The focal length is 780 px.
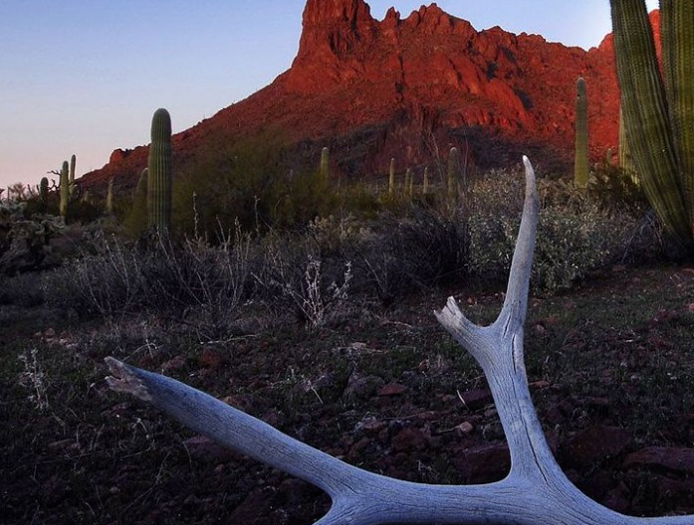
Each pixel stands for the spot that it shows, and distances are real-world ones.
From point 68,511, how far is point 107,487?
19 centimetres

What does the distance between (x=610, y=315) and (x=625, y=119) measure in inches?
210

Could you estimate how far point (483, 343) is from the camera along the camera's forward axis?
231 cm

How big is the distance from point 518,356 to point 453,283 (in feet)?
17.5

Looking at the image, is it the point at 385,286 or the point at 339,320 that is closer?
the point at 339,320

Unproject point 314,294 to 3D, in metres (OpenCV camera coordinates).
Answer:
(-0.22, 0.22, 5.35)

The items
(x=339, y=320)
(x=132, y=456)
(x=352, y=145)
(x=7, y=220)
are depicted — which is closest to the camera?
(x=132, y=456)

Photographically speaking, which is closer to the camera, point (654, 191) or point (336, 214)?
point (654, 191)

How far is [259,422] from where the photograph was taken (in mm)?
1855

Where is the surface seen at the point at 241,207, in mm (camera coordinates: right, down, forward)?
(-1946, -1043, 14714)

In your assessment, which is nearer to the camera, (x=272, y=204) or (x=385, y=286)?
(x=385, y=286)

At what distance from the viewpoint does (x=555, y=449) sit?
2465mm

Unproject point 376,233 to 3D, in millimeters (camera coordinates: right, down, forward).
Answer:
(419, -408, 10726)

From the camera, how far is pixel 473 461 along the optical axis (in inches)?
95.4

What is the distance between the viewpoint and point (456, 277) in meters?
7.64

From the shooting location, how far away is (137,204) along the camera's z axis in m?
16.0

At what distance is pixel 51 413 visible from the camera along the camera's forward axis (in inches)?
139

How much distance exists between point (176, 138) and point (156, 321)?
66.3 m

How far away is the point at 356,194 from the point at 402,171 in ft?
112

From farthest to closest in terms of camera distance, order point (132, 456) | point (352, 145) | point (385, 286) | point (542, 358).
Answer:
1. point (352, 145)
2. point (385, 286)
3. point (542, 358)
4. point (132, 456)

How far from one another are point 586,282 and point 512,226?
906 mm

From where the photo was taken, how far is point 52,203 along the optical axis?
20.6m

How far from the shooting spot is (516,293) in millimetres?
2291
